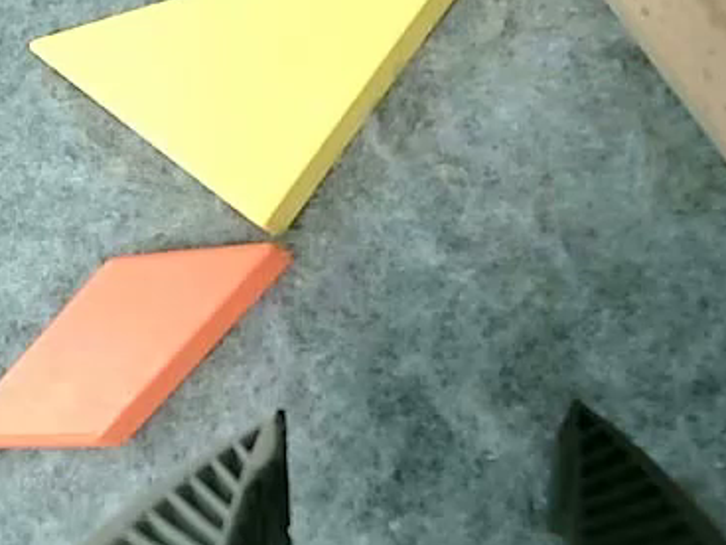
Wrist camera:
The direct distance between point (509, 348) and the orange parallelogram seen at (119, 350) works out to 2.8 inches.
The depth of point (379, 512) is 5.9 inches.
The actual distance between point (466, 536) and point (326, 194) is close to 2.6 inches.
